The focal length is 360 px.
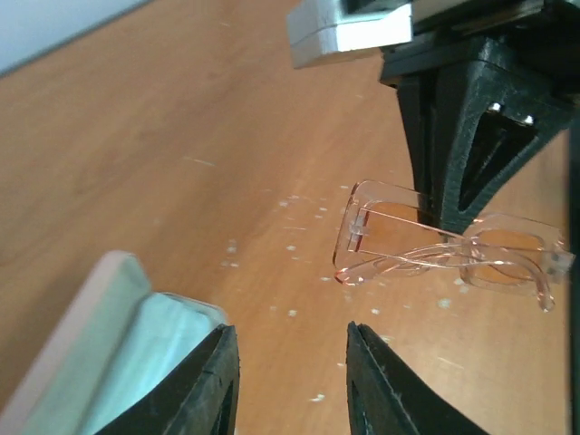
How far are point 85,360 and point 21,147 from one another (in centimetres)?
27.6

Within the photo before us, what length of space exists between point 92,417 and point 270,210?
0.766 feet

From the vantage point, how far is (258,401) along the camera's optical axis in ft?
0.906

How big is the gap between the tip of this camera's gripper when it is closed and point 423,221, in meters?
0.104

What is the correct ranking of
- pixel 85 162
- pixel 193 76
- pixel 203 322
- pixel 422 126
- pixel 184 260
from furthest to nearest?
pixel 193 76 > pixel 85 162 > pixel 184 260 > pixel 203 322 > pixel 422 126

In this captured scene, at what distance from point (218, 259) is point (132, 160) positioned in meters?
0.155

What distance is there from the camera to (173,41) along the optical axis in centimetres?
53.2

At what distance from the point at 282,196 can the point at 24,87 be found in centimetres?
34.1

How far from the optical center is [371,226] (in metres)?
0.157

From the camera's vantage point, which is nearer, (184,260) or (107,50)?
(184,260)

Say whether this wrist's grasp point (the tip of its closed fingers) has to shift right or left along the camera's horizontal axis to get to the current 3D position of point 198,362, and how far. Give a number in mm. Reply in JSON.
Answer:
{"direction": "left", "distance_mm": 19}

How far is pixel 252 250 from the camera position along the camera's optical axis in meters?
0.351

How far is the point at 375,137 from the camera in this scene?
18.95 inches

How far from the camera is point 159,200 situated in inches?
14.39

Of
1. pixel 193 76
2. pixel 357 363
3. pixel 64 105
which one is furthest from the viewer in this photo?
pixel 193 76

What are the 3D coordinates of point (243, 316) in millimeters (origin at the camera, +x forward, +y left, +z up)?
(312, 38, -86)

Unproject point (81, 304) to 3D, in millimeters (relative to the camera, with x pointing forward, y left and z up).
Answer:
(217, 127, -53)

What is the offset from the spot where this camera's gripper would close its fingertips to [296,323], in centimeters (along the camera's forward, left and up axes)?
(22.2, -0.7, -5.9)

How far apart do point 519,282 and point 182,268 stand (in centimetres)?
26.2

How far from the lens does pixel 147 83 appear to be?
0.467 metres

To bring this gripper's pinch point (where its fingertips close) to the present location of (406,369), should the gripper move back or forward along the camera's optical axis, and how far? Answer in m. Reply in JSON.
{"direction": "back", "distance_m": 0.028}

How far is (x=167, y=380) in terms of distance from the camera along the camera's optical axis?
0.212 ft

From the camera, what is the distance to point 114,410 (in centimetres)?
24.4

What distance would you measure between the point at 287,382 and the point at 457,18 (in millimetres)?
268

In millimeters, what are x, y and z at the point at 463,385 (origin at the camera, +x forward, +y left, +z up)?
(310, -156, -147)

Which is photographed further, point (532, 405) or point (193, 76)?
point (193, 76)
